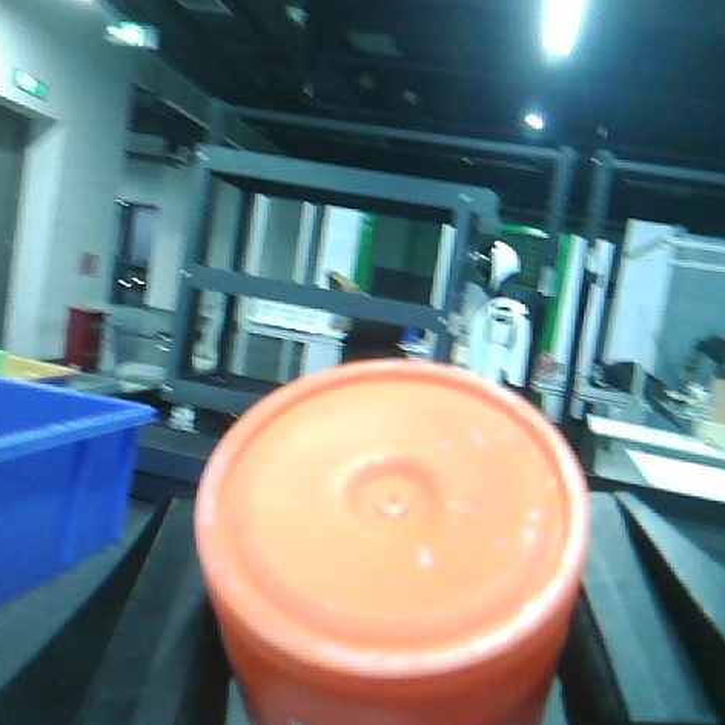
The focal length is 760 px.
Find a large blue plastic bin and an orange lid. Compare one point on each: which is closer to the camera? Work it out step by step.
Large blue plastic bin: at (13, 472), depth ≈ 72.2 cm
Orange lid: at (392, 510), depth ≈ 9.0 cm
Depths: 9.0 < 72.2
Closer: orange lid
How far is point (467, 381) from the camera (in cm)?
10.4
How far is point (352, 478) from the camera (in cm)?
9.4
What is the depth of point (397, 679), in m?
0.075
